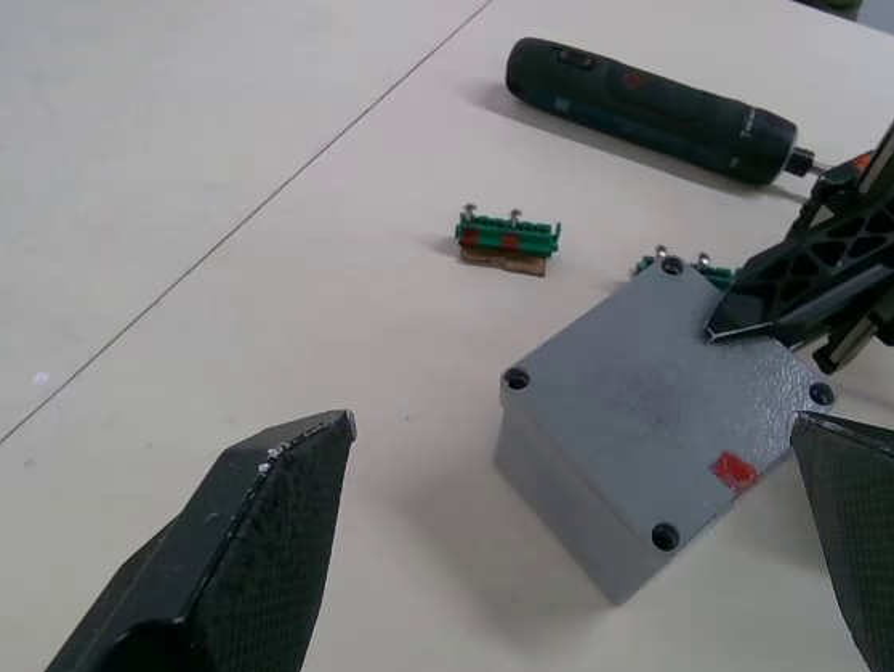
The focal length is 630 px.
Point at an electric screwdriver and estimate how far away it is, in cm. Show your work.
Location: (649, 111)
Endpoints: (506, 64), (789, 158)
Apparent size = √((789 − 506)² + (158 − 64)²) = 298 px
True size ≈ 17.2 cm
Depth = focal length × true size ÷ apparent size = 630 × 17.2 ÷ 298 = 36.4 cm
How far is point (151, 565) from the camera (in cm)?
6.0
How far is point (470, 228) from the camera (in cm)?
28.8
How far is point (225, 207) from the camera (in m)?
0.30
